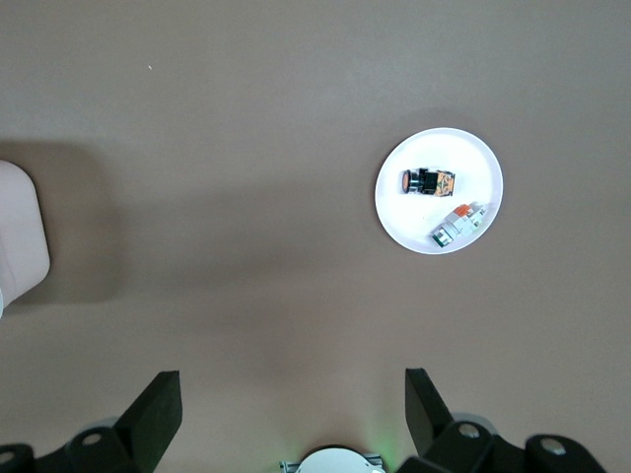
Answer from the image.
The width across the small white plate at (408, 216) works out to 18.5 centimetres.
